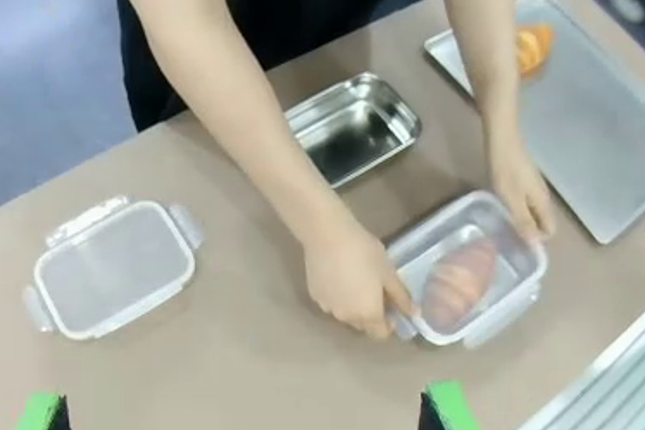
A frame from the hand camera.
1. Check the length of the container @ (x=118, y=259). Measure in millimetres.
234mm.
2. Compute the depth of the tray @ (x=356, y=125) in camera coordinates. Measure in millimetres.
865mm.
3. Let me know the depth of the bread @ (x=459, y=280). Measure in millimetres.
736mm.
